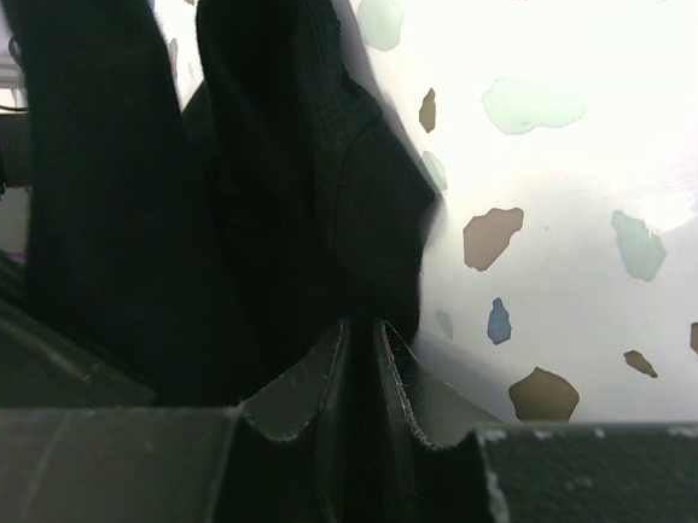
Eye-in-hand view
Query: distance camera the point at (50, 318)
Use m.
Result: about 0.098 m
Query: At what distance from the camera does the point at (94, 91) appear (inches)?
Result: about 4.4 in
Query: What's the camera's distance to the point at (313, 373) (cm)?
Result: about 9.8 cm
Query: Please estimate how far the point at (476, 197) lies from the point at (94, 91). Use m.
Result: about 0.093 m
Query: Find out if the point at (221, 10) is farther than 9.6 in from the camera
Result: no
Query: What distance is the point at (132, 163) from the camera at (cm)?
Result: about 11.6 cm
